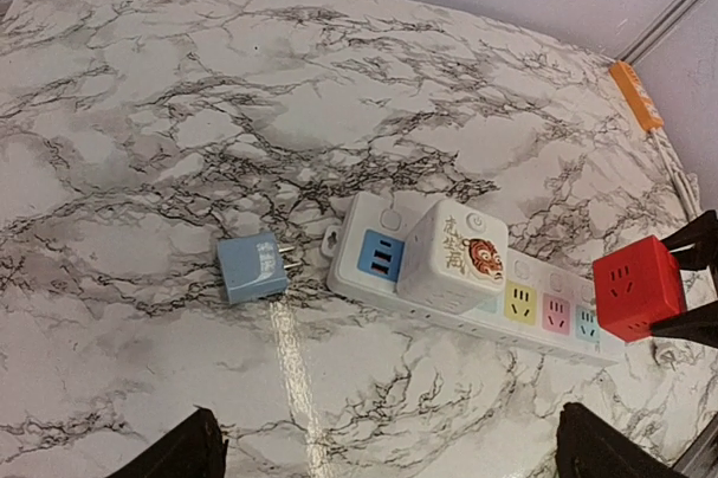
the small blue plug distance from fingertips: 18.7 cm
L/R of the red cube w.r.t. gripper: right
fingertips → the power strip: 26.9 cm
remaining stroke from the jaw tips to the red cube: 15.2 cm
